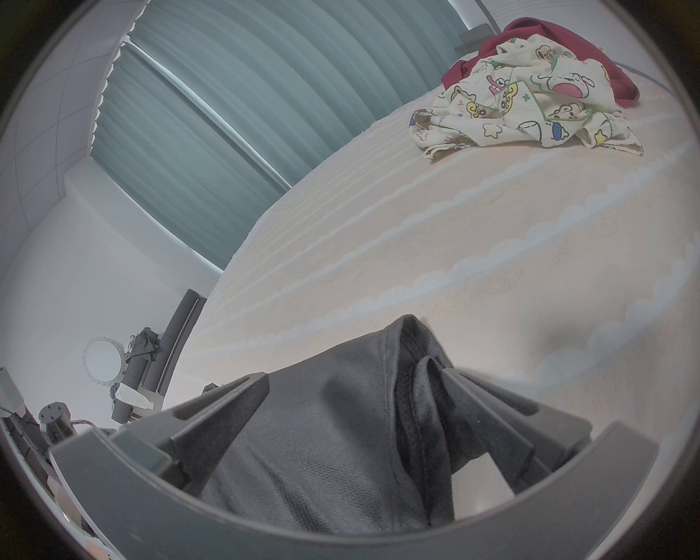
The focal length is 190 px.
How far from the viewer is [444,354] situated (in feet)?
0.31

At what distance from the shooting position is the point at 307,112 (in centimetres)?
100.5

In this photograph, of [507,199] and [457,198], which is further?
[457,198]

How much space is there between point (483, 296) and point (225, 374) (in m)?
0.35

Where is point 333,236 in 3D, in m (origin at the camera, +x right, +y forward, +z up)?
(-0.024, 0.273, 0.065)

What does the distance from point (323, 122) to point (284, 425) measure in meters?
1.53

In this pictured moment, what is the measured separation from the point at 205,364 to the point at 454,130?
0.62m

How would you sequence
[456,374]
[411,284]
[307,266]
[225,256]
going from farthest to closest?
[225,256], [307,266], [411,284], [456,374]

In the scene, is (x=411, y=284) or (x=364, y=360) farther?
(x=411, y=284)

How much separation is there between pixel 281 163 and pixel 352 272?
1513 millimetres

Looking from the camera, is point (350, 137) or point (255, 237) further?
point (350, 137)

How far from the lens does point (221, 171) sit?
50.81 inches

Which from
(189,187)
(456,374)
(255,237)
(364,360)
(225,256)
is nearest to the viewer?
(456,374)

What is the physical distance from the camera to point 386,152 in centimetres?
36.6

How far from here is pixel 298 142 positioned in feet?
3.83

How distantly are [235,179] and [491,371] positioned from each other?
74.30 inches

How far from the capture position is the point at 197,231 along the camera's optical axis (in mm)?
1748

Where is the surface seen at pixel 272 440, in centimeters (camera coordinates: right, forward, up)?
(-5.7, 10.8, -11.9)

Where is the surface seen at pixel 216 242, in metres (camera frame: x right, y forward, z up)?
(-1.520, 1.874, 0.437)

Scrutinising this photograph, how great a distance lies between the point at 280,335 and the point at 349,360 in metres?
0.13

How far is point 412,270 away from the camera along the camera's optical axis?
14.5cm

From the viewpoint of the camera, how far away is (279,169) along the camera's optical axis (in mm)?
1322

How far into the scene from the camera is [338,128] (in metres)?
1.09
